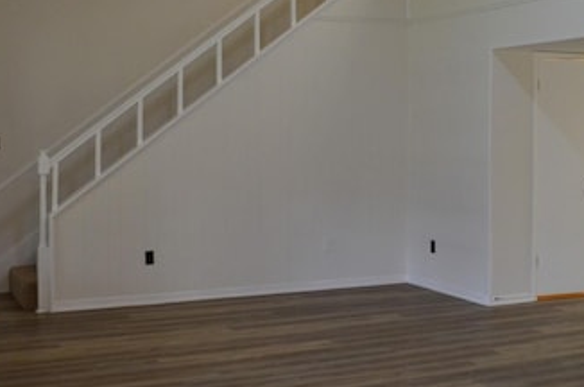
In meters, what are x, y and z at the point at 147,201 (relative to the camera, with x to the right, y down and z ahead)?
(-1.20, 0.06, 6.90)

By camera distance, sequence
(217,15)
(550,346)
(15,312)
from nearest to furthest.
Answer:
(550,346) < (15,312) < (217,15)

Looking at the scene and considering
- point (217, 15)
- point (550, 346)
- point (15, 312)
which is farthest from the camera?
point (217, 15)

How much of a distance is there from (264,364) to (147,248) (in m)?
2.15

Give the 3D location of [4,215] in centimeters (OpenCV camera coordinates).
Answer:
(-260, 20, 753)

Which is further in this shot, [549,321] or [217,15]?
[217,15]

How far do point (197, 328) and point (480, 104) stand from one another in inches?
116

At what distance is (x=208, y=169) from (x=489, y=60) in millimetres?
2561

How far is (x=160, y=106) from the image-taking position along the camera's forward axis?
790 centimetres

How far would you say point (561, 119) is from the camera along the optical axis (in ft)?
22.8

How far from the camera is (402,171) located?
25.5 feet

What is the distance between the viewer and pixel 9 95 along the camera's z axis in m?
7.49

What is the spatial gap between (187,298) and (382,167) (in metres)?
2.19

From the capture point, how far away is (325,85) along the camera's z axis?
7429 mm

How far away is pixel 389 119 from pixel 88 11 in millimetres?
3019

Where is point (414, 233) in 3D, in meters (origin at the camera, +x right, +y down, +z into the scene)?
(1.17, 0.38, 7.74)

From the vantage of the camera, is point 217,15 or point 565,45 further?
point 217,15

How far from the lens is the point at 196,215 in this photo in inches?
278

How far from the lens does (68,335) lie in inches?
231

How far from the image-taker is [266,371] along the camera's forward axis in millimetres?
4976

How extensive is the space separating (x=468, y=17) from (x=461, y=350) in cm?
297

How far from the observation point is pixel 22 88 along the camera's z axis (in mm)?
7512

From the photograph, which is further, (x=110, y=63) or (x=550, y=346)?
(x=110, y=63)
